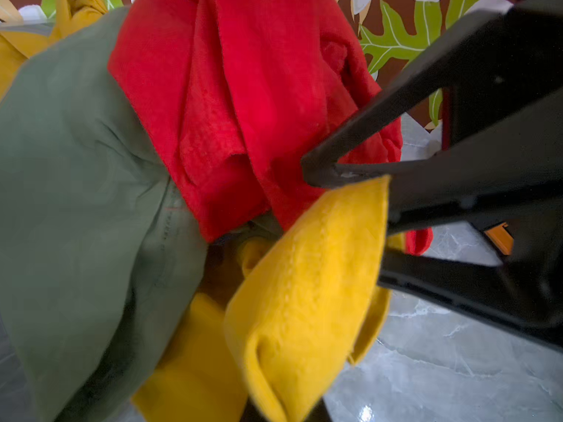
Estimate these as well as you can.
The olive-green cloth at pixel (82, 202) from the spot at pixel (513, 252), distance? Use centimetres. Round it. 17
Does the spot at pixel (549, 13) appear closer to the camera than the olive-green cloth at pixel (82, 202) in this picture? Yes
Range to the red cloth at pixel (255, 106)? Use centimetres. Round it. 11
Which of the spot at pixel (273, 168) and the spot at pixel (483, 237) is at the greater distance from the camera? spot at pixel (483, 237)
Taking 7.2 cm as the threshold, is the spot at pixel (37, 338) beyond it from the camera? Yes
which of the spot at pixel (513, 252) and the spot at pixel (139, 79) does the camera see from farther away spot at pixel (139, 79)
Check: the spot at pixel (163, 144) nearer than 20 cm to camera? Yes
